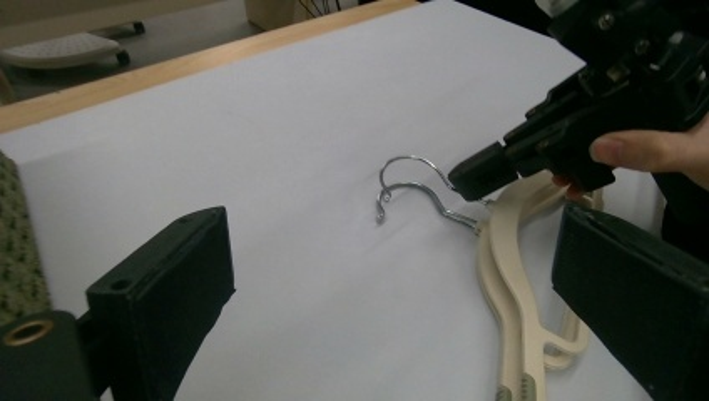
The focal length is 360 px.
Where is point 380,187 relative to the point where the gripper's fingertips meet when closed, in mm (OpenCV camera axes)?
(11, -18, 184)

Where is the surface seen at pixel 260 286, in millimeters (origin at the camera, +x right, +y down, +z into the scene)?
(-61, 55, 234)

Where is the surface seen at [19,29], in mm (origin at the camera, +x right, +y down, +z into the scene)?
(-972, -497, 1047)

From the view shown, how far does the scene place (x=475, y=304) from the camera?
0.750ft

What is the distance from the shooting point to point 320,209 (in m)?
0.28

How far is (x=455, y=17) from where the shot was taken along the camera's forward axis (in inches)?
21.58

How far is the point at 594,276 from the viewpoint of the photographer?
8.2cm

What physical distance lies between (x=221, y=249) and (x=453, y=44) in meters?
0.48

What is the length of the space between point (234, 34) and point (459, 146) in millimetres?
1819

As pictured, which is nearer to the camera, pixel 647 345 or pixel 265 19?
pixel 647 345

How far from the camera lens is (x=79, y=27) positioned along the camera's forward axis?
1.13 meters

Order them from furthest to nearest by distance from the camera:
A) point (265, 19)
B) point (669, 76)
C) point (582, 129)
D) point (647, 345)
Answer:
point (265, 19)
point (582, 129)
point (669, 76)
point (647, 345)

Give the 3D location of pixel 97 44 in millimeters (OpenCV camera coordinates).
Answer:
(-1082, -659, 1514)

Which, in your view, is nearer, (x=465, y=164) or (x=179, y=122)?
(x=465, y=164)

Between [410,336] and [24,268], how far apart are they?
225 millimetres

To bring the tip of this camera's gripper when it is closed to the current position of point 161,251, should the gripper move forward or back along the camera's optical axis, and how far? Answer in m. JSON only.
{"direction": "back", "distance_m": 0.042}

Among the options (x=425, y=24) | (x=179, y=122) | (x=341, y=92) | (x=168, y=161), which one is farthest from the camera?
(x=425, y=24)

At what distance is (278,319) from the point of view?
21.8cm

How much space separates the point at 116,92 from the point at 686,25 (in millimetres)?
497

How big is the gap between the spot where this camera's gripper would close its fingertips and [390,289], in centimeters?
13.2

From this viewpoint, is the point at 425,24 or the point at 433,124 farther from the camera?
the point at 425,24

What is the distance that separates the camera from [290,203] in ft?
0.93

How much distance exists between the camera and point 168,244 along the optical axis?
74mm

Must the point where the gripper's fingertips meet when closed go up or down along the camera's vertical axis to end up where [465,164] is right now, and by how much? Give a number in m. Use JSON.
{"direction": "up", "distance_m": 0.032}

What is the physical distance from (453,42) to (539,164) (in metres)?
0.33

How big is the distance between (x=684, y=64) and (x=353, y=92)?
0.28m

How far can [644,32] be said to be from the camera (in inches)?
6.66
